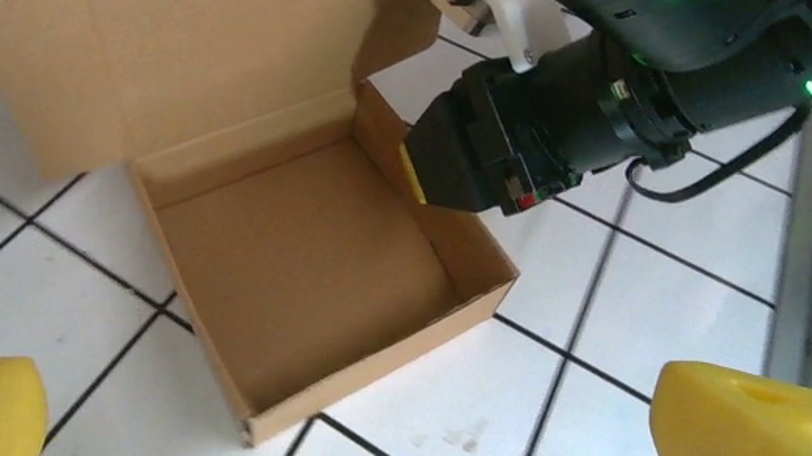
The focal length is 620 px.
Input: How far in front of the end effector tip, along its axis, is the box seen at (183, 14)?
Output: 8.3 in
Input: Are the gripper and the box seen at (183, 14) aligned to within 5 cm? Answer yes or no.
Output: No
